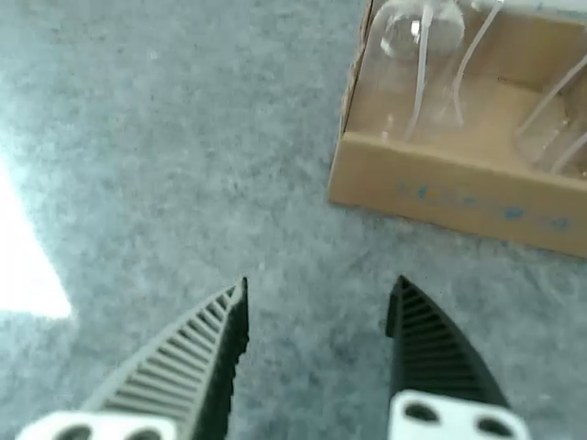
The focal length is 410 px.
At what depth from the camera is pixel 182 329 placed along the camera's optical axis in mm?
99

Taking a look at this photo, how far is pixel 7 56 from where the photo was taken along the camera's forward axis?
11.81 inches

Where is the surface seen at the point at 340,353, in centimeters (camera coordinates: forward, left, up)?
(20.4, -2.4, -6.5)

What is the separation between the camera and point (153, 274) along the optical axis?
0.714 feet

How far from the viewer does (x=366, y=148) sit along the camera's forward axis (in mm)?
214

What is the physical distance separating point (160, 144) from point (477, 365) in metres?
0.23

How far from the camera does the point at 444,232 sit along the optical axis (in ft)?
0.81

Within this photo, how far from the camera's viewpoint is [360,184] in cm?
23.8

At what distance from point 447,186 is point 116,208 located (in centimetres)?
18.4

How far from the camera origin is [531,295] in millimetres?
230

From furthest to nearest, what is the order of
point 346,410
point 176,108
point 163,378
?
point 176,108 → point 346,410 → point 163,378

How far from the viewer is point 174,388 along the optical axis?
82 millimetres

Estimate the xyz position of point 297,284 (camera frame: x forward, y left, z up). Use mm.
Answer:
(221, -3, -34)

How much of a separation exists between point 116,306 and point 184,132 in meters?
0.12

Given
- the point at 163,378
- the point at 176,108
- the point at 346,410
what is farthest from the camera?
the point at 176,108

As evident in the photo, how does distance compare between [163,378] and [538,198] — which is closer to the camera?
[163,378]

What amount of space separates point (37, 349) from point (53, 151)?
4.85 inches

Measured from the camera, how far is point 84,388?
0.611ft

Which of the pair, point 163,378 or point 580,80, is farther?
point 580,80

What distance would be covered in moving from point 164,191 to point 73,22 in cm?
18.6

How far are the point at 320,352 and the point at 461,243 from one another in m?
0.11

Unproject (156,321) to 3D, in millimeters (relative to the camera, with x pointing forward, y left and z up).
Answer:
(204, 67, -50)
